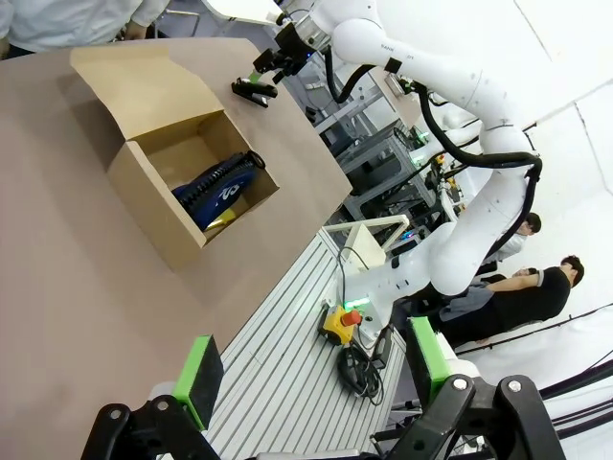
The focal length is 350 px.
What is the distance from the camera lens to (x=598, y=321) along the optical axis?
2.038m

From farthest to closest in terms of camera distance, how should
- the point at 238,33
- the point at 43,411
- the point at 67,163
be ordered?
the point at 238,33 → the point at 67,163 → the point at 43,411

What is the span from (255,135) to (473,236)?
557mm

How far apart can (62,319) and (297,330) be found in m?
0.579

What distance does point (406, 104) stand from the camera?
2.481 m

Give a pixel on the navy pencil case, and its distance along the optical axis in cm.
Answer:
[217,187], 48.0 cm

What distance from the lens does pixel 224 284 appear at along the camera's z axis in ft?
1.811

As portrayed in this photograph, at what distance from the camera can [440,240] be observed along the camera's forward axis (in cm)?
86.5

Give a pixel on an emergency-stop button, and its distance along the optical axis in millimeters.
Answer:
(346, 321), 869 millimeters

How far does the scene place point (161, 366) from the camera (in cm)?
40.8

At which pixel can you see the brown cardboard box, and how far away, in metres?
(144, 181), 0.423 metres

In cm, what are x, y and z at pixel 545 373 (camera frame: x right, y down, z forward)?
(181.8, 106.0, 206.2)

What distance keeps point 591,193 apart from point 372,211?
3206 mm

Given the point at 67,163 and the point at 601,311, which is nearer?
the point at 67,163

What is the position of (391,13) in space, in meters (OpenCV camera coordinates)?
(0.957, -2.551, 3.354)

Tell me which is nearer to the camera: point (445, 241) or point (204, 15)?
point (445, 241)

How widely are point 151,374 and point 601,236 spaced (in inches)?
161.82

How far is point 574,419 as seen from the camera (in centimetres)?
151.5

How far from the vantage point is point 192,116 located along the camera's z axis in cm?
52.3

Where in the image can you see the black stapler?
(254, 91)

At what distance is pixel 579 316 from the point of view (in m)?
2.243
